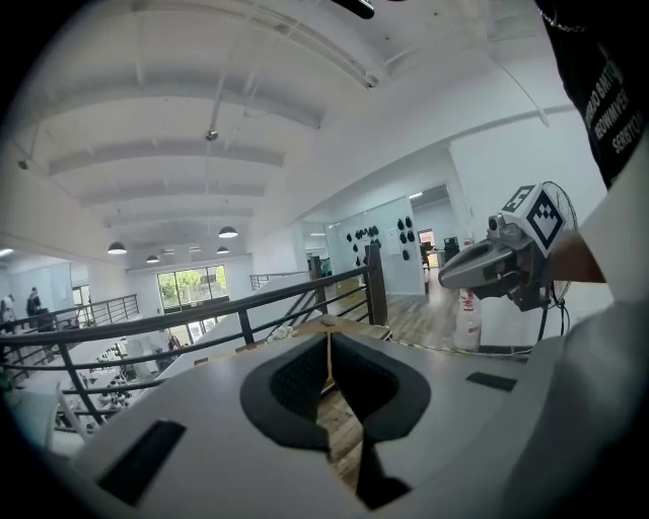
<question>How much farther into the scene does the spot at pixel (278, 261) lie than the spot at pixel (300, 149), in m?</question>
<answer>That's about 1.87 m.</answer>
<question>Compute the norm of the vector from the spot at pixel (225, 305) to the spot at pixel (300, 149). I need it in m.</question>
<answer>Somewhere around 3.28 m.</answer>
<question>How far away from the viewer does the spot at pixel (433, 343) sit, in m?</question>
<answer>Somewhere near 1.49 m.</answer>
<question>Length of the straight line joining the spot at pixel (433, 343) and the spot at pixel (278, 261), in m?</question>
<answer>Roughly 4.38 m.</answer>
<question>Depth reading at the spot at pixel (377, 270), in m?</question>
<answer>Estimated at 2.02 m.</answer>
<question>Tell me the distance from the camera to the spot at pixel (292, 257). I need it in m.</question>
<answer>Somewhere near 4.01 m.</answer>
